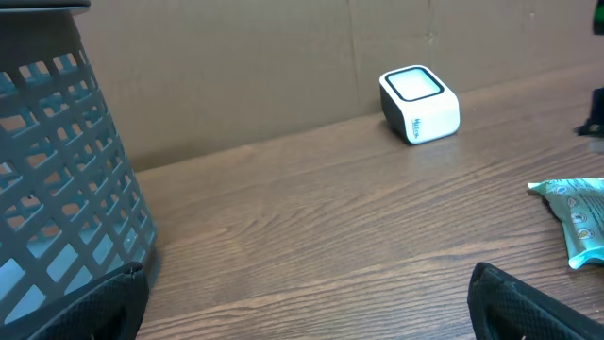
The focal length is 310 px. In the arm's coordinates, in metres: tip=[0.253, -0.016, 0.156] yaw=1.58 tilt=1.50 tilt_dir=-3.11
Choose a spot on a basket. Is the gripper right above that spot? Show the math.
Basket: pixel (57, 190)
Spot straight below the gripper: below the picture
Gap right in the picture ≈ -0.190 m
Gap up in the picture ≈ 0.122 m
Picture right, in the arm's axes = (cos(yaw), sin(yaw)) = (cos(1.58), sin(1.58)) = (-0.009, 1.000)
Picture up, in the arm's axes = (-sin(yaw), cos(yaw)) = (-1.000, -0.009)
Move = gap right × picture right + gap up × picture up = -0.190 × (-0.009, 1.000) + 0.122 × (-1.000, -0.009) = (-0.120, -0.191) m
Target = tip + move = (0.253, -0.016) + (-0.120, -0.191) = (0.133, -0.207) m
Distance to move = √((-0.120)² + (-0.191)²) = 0.226 m
Lined up (within 0.02 m)? 0.226 ≥ 0.02, so no
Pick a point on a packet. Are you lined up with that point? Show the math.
Packet: pixel (580, 217)
Spot straight below the gripper: below the picture
Gap right in the picture ≈ 0.221 m
Gap up in the picture ≈ 0.146 m
Picture right, in the arm's axes = (cos(yaw), sin(yaw)) = (cos(1.58), sin(1.58)) = (-0.009, 1.000)
Picture up, in the arm's axes = (-sin(yaw), cos(yaw)) = (-1.000, -0.009)
Move = gap right × picture right + gap up × picture up = 0.221 × (-0.009, 1.000) + 0.146 × (-1.000, -0.009) = (-0.148, 0.220) m
Target = tip + move = (0.253, -0.016) + (-0.148, 0.220) = (0.105, 0.204) m
Distance to move = √((-0.148)² + 0.220²) = 0.265 m
Lined up (within 0.02 m)? 0.265 ≥ 0.02, so no
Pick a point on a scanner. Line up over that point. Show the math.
Scanner: pixel (420, 105)
Spot straight below the gripper: below the picture
Gap right in the picture ≈ 0.158 m
Gap up in the picture ≈ 0.383 m
Picture right, in the arm's axes = (cos(yaw), sin(yaw)) = (cos(1.58), sin(1.58)) = (-0.009, 1.000)
Picture up, in the arm's axes = (-sin(yaw), cos(yaw)) = (-1.000, -0.009)
Move = gap right × picture right + gap up × picture up = 0.158 × (-0.009, 1.000) + 0.383 × (-1.000, -0.009) = (-0.384, 0.155) m
Target = tip + move = (0.253, -0.016) + (-0.384, 0.155) = (-0.131, 0.139) m
Distance to move = √((-0.384)² + 0.155²) = 0.414 m
Lined up before the move (within 0.02 m)? 0.414 ≥ 0.02, so no
